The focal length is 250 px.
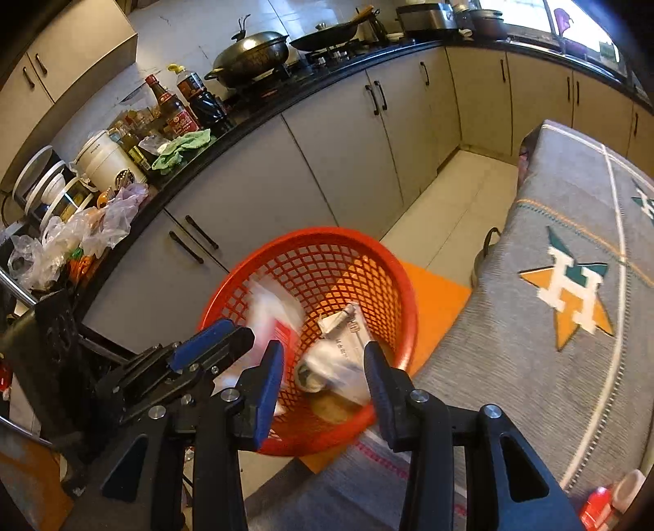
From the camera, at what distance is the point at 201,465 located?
4.7 cm

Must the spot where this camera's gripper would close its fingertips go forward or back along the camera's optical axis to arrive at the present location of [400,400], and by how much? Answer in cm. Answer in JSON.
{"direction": "back", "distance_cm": 5.3}

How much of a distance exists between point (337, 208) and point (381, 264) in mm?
709

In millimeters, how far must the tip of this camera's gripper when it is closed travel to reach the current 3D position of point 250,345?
63

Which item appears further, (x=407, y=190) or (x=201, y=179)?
(x=407, y=190)

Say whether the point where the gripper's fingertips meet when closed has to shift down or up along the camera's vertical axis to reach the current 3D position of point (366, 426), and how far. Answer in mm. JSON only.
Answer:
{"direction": "down", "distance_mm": 49}

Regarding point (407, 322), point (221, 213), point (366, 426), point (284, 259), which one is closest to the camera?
point (366, 426)

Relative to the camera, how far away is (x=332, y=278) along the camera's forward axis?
27.7 centimetres

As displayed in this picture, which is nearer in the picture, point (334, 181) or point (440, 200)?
point (334, 181)

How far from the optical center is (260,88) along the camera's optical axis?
2.292 ft

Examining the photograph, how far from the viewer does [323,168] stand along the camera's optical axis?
73.9cm

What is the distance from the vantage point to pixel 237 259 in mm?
691

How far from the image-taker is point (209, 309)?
0.244 meters

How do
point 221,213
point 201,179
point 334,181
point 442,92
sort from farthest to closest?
1. point 442,92
2. point 334,181
3. point 221,213
4. point 201,179

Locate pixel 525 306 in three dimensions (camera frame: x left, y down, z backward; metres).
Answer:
(-0.141, 0.017, -0.131)

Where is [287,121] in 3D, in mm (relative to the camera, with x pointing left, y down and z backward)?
(95, -441, -581)

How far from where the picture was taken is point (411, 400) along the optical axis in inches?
2.90

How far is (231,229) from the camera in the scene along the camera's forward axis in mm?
637

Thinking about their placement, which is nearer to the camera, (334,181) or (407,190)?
(334,181)

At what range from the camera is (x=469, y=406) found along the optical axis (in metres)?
0.116

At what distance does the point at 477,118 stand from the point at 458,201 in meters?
0.597

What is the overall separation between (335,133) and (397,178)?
430 mm

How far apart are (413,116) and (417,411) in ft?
3.888

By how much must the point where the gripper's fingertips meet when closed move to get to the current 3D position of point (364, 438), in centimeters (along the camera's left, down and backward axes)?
(-2.5, 5.9, -0.1)

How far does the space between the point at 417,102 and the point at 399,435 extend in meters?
1.232

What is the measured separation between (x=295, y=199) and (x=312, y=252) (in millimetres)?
517

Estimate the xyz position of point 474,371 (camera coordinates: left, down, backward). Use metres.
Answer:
(-0.093, 0.054, -0.126)
